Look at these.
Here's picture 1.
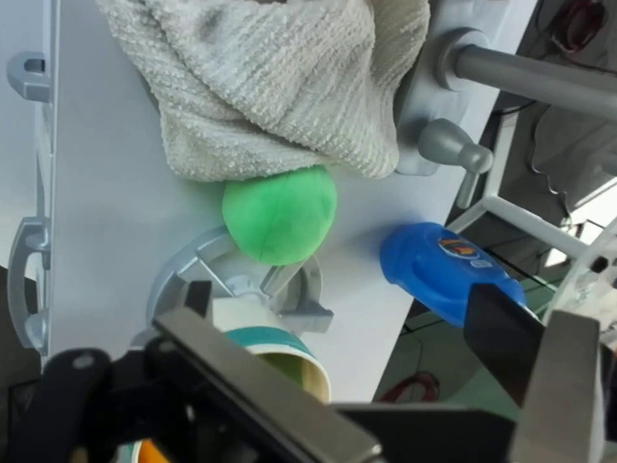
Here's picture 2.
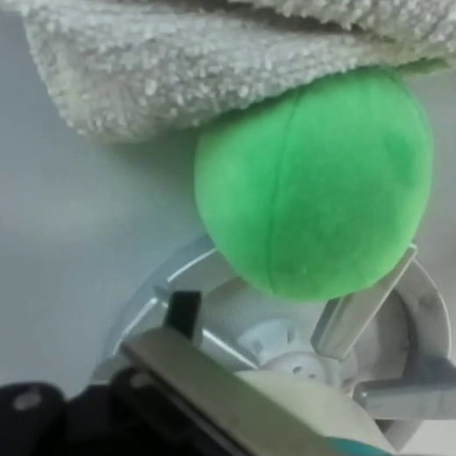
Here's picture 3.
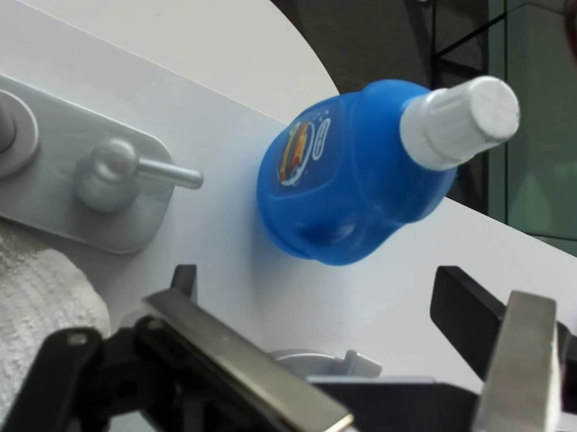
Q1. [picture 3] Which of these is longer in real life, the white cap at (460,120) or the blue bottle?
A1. the blue bottle

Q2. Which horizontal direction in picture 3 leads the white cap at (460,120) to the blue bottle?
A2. left

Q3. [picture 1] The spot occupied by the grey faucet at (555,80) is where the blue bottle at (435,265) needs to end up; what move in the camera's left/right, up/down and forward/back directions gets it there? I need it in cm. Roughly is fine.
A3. right by 3 centimetres / up by 10 centimetres / back by 9 centimetres

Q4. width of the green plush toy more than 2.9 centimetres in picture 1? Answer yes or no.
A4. yes

